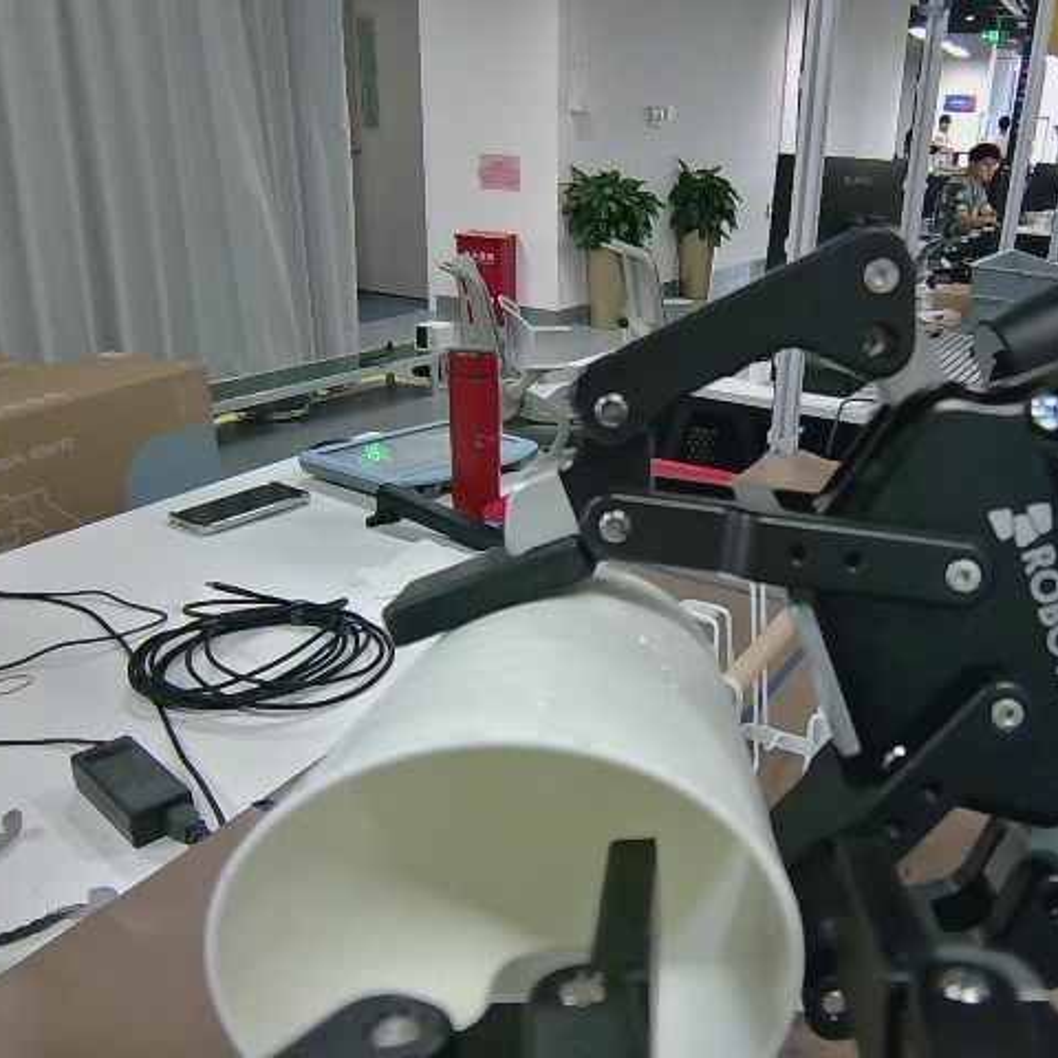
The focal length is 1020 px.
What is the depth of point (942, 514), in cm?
17.2
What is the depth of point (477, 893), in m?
0.201
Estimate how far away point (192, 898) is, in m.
0.582
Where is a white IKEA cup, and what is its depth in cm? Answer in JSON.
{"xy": [430, 869], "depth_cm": 19.8}
